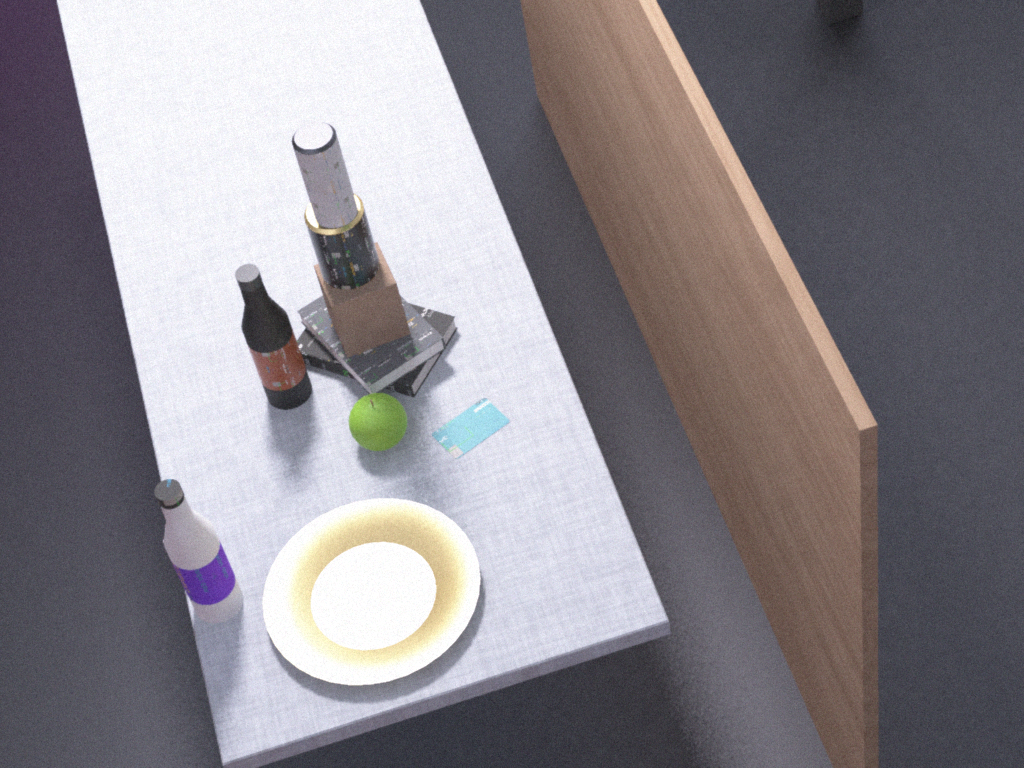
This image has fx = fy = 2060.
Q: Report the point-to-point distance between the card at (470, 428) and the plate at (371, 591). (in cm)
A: 26
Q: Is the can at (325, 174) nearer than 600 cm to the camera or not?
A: Yes
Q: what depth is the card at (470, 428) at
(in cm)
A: 258
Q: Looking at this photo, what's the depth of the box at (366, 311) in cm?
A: 257
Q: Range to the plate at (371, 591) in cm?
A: 244
